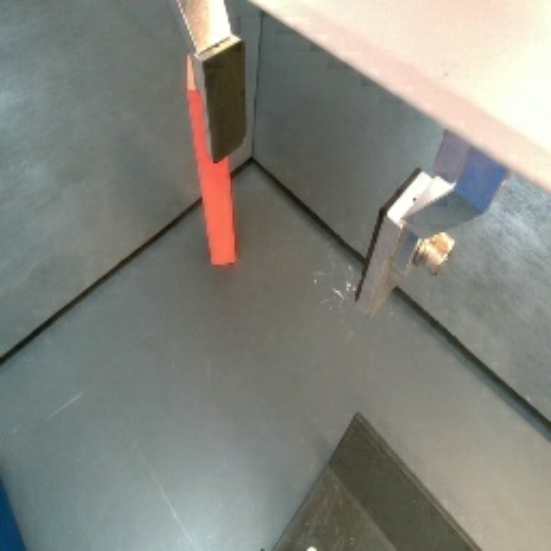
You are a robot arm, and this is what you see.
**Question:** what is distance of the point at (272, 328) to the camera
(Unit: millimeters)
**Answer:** approx. 324 mm

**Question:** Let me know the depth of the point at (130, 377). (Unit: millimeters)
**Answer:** approx. 300 mm

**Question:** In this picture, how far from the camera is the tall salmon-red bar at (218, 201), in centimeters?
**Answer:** approx. 30.8 cm

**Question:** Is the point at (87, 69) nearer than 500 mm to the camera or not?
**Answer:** yes

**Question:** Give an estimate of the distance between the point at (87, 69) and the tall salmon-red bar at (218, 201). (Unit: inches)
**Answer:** approx. 6.6 in

